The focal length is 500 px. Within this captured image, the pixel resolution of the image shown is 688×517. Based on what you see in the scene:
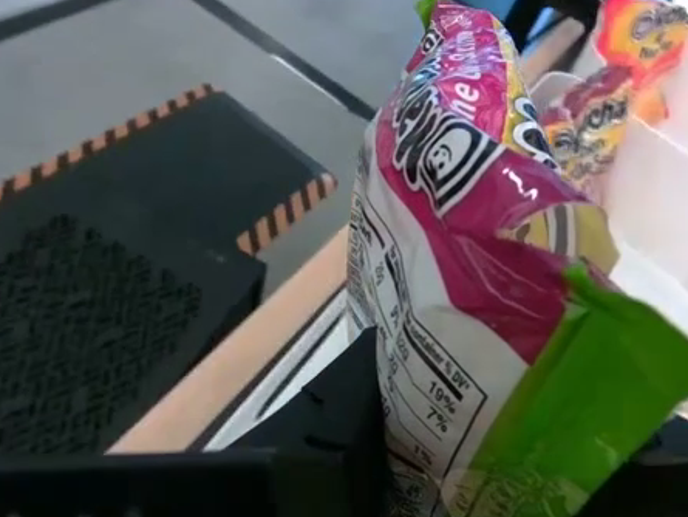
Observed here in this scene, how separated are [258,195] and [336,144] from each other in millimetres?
333

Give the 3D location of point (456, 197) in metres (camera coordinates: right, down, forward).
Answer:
(0.015, -0.008, 0.065)

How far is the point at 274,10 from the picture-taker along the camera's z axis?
1785mm

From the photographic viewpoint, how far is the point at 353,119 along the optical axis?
1.585 meters

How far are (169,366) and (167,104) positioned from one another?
43.61 inches

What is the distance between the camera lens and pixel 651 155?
299 millimetres

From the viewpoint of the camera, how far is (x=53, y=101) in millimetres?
1381

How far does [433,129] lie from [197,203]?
1.241m

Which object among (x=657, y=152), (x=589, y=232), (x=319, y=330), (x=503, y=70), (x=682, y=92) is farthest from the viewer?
(x=682, y=92)

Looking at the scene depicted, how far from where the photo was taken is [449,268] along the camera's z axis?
2.48 inches

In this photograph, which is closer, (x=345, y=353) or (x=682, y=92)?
(x=345, y=353)

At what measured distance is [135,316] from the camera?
53.6cm

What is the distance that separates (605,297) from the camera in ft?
0.158

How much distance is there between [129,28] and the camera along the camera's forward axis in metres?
1.578

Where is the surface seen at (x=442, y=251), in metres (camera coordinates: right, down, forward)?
(0.013, -0.001, 0.065)

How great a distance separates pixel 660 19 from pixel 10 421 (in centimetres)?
61.8

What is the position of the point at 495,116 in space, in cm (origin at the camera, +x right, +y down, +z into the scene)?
(2.3, -2.1, 7.3)

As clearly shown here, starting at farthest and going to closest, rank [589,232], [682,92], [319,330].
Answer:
[682,92], [319,330], [589,232]

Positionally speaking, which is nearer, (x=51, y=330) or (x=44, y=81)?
(x=51, y=330)

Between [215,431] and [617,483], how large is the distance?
0.631ft

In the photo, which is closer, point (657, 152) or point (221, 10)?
point (657, 152)

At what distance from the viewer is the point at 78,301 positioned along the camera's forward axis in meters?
0.533
